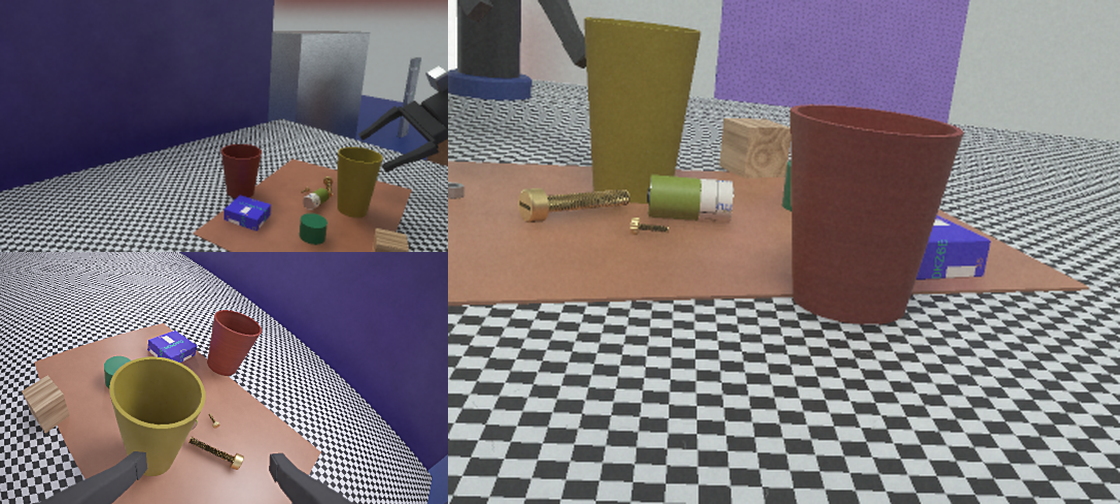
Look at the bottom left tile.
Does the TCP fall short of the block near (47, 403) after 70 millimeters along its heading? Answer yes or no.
no
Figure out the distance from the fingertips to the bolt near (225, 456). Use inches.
4 inches
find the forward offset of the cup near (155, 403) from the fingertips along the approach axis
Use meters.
0.07 meters
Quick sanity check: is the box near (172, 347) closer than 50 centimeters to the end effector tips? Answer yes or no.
yes
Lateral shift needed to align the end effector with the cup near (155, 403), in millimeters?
56 millimeters to the left
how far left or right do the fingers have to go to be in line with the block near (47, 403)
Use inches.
7 inches to the left
